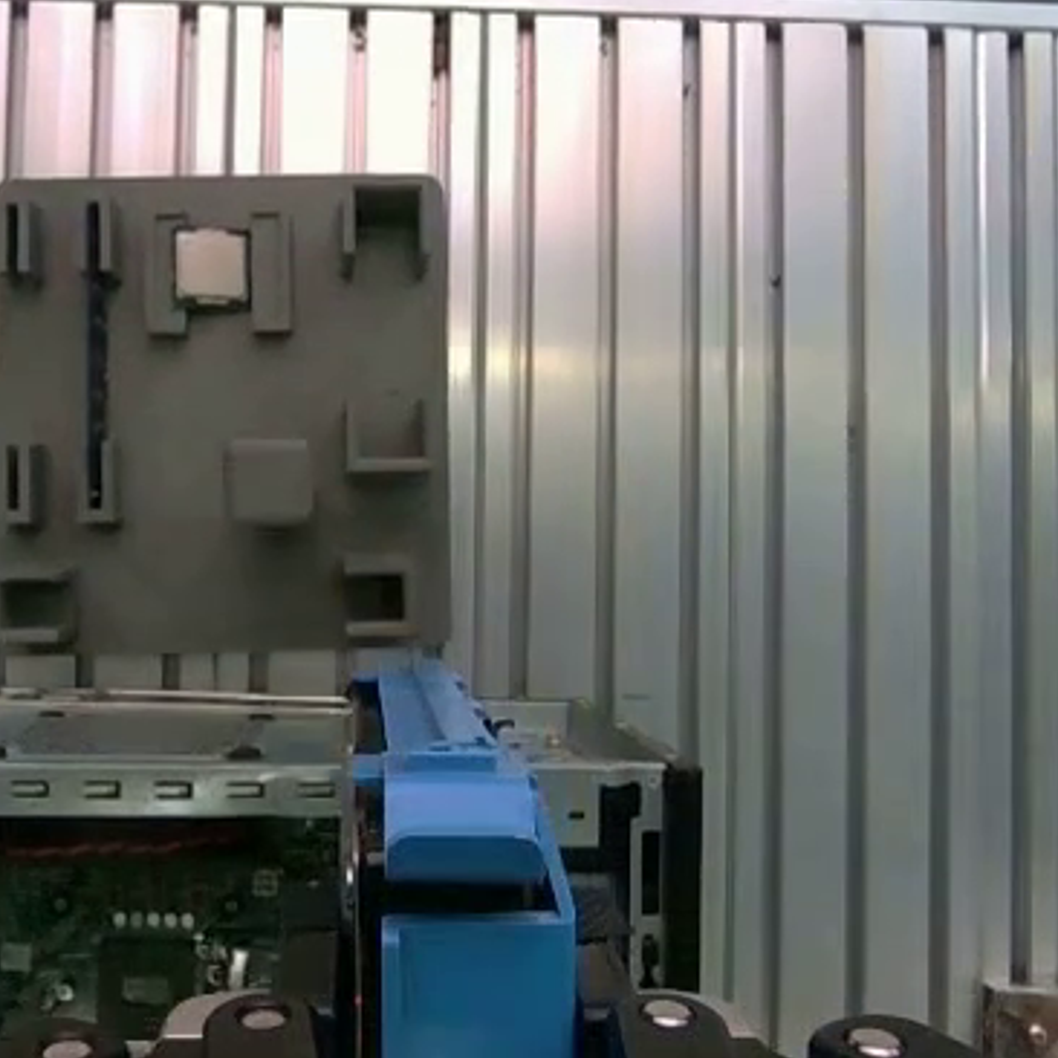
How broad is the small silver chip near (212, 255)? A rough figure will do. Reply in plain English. Edge to edge, the small silver chip near (212, 255) spans 3 centimetres.
